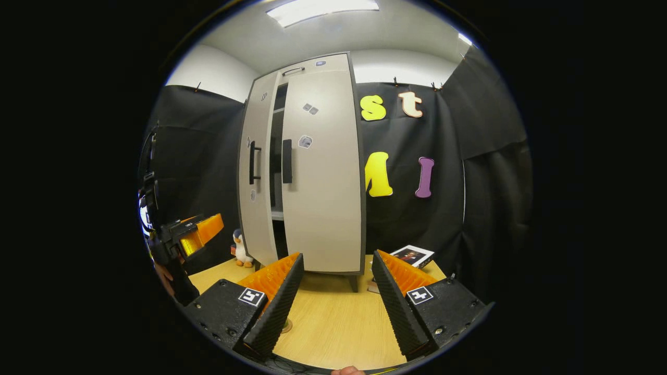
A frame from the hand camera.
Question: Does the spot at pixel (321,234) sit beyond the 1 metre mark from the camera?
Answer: No.

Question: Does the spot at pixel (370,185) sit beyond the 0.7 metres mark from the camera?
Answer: Yes.

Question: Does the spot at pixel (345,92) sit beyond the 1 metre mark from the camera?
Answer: No.

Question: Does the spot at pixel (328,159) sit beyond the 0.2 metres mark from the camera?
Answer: Yes.

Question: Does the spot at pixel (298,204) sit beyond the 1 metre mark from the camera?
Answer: No.

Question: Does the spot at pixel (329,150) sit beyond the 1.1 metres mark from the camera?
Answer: No.

